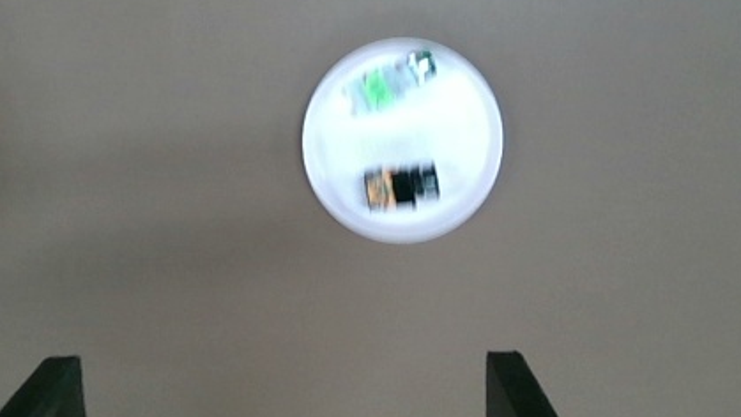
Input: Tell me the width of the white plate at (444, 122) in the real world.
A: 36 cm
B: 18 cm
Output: B: 18 cm
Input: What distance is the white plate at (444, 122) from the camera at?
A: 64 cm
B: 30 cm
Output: A: 64 cm
